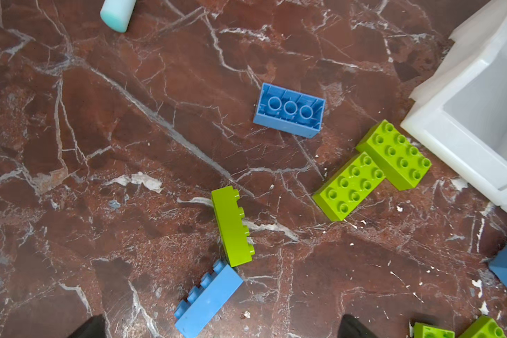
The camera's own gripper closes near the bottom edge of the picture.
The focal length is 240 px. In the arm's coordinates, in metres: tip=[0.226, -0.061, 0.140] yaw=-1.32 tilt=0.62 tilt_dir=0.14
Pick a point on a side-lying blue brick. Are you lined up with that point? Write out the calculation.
Side-lying blue brick: at (207, 301)
Spot straight below the gripper: (208, 280)
Gap right in the picture ≈ -0.001 m
Gap up in the picture ≈ -0.015 m
Picture right, in the arm's axes = (cos(yaw), sin(yaw)) = (cos(-1.32), sin(-1.32)) = (0.248, -0.969)
Picture up, in the arm's axes = (-sin(yaw), cos(yaw)) = (0.969, 0.248)
Move = gap right × picture right + gap up × picture up = -0.001 × (0.248, -0.969) + (-0.015) × (0.969, 0.248) = (-0.015, -0.003) m
Goal = tip + move = (0.226, -0.061) + (-0.015, -0.003) = (0.211, -0.064) m
Length of the move = √((-0.015)² + (-0.003)²) = 0.015 m
Lined up (within 0.02 m)? 0.015 < 0.02, so yes
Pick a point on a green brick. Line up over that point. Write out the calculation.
Green brick: at (231, 225)
Spot straight below the gripper: (208, 280)
Gap right in the picture ≈ 0.020 m
Gap up in the picture ≈ 0.042 m
Picture right, in the arm's axes = (cos(yaw), sin(yaw)) = (cos(-1.32), sin(-1.32)) = (0.248, -0.969)
Picture up, in the arm's axes = (-sin(yaw), cos(yaw)) = (0.969, 0.248)
Move = gap right × picture right + gap up × picture up = 0.020 × (0.248, -0.969) + 0.042 × (0.969, 0.248) = (0.046, -0.009) m
Goal = tip + move = (0.226, -0.061) + (0.046, -0.009) = (0.272, -0.070) m
Length of the move = √(0.046² + (-0.009)²) = 0.047 m
Lined up before moving (within 0.02 m)? 0.047 ≥ 0.02, so no
